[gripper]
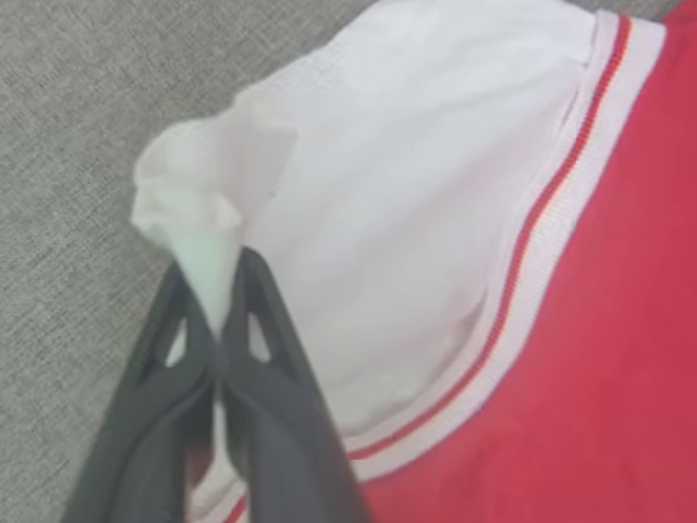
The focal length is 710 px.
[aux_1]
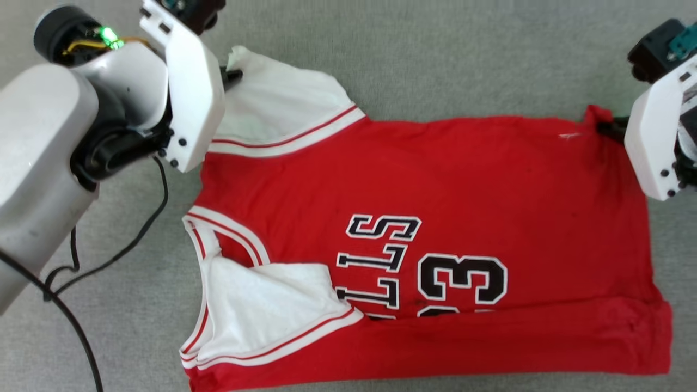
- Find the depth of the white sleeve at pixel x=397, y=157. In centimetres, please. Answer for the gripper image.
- 17.6 cm.
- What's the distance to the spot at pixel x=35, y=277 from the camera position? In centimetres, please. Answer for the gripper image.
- 18.2 cm.
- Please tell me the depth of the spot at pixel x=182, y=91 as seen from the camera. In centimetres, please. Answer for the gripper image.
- 18.9 cm.
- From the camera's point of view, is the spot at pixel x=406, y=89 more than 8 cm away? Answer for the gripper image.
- Yes.
